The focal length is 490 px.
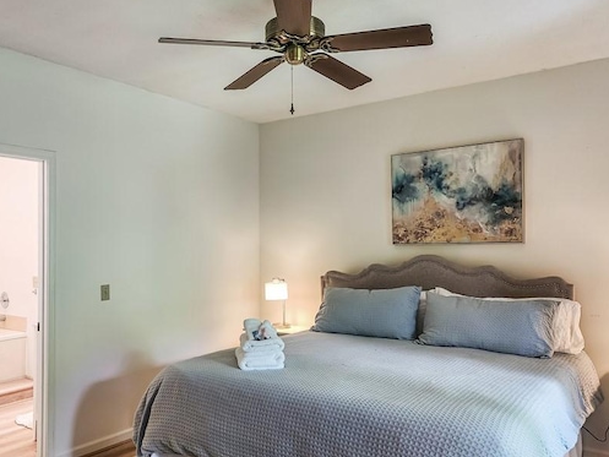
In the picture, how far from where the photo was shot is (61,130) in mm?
3232

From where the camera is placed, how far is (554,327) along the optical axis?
2927 mm

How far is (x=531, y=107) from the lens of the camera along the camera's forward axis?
3.54 m

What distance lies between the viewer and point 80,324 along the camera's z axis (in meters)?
3.28

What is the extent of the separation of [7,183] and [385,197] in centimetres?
403

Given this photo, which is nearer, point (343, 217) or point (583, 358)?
point (583, 358)

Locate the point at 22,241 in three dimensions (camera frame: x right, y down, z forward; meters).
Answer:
(-2.94, 0.14, 4.99)

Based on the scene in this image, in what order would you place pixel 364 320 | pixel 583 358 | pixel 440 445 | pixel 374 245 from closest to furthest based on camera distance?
pixel 440 445, pixel 583 358, pixel 364 320, pixel 374 245

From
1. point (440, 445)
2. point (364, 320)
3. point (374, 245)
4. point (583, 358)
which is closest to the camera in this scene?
point (440, 445)

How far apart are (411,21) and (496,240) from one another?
5.72ft

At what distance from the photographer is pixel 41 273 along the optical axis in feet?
10.3

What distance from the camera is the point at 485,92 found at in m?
3.72

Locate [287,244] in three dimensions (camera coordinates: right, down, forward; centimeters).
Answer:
(-17, 16, 474)

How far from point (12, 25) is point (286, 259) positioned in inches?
114

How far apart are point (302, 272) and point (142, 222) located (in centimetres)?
159

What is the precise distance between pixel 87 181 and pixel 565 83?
11.0 feet

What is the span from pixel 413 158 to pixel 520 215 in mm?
933

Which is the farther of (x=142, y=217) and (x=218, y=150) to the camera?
(x=218, y=150)

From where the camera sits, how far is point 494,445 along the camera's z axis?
5.53 ft

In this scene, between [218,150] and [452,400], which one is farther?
[218,150]

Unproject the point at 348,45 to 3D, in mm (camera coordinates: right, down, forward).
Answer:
(202, -842, 2279)

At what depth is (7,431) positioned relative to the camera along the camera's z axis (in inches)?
146

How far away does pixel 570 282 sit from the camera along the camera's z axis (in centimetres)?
336
